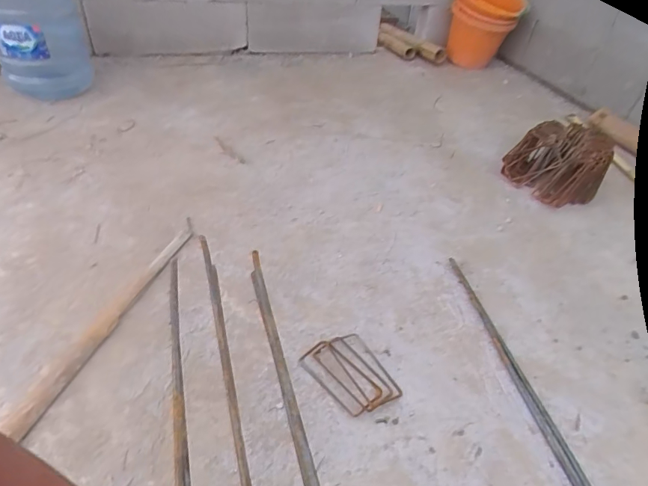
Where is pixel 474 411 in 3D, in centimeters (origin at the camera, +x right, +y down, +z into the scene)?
(26.5, 29.8, 77.7)

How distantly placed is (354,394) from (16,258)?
85.4cm

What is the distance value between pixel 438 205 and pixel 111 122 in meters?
1.173

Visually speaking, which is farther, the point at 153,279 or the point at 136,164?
the point at 136,164

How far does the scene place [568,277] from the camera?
106.9 cm

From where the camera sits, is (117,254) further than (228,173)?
No

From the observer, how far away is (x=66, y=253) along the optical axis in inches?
42.16

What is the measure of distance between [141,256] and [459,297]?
767 mm

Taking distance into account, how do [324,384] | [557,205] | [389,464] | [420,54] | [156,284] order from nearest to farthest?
[389,464]
[324,384]
[156,284]
[557,205]
[420,54]

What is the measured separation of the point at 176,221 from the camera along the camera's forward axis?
47.96 inches

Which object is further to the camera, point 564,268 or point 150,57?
point 150,57

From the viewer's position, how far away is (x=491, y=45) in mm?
1983

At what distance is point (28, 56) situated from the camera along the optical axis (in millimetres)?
1534

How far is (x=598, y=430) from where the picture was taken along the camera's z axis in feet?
2.532

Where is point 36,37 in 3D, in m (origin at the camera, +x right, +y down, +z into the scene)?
(-0.967, -0.691, 1.479)

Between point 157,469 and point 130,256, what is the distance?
0.572 m

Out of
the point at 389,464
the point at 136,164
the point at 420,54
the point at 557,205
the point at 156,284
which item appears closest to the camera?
the point at 389,464

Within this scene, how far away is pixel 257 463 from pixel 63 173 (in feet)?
3.609

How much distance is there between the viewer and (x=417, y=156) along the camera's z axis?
1.470m

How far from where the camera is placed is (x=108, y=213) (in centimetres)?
122.1

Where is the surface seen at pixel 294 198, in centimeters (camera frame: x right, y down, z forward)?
(-9.2, -13.8, 136.2)

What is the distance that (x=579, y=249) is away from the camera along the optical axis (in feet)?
3.781

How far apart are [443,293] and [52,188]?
113.0cm
